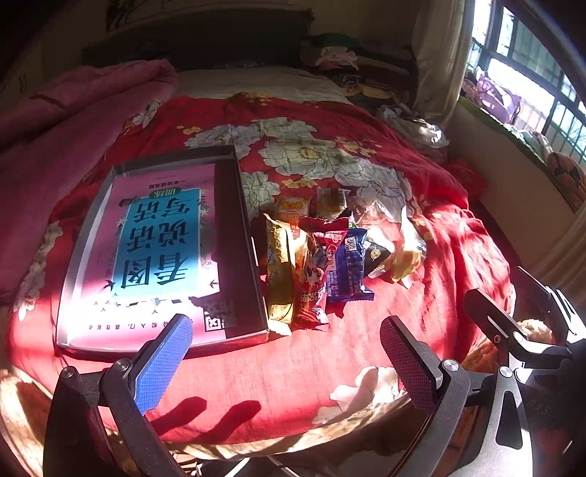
- between point (398, 199) and point (227, 323) which is further from camera
- point (398, 199)
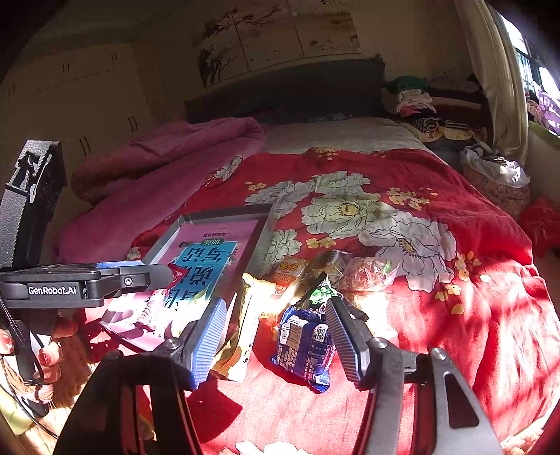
- between point (358, 163) and point (122, 286) which is further from camera
- point (358, 163)
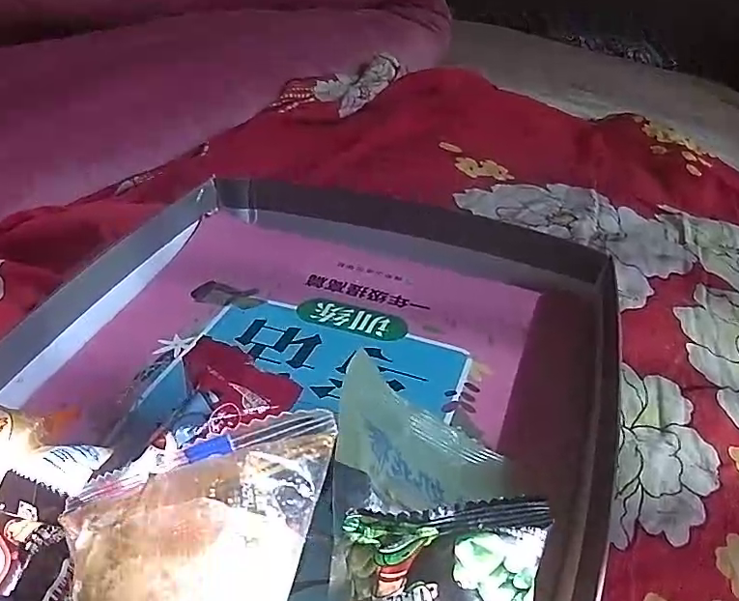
- between point (148, 377) and point (367, 239) which is further from camera
- point (367, 239)
